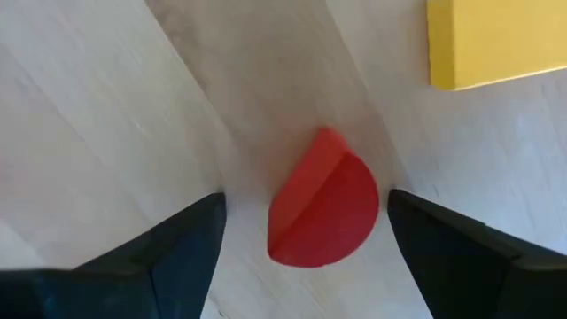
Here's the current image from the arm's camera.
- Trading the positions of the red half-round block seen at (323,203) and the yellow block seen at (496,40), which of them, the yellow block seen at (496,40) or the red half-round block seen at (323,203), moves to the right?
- The red half-round block
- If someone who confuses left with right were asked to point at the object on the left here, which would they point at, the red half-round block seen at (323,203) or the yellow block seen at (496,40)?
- The yellow block
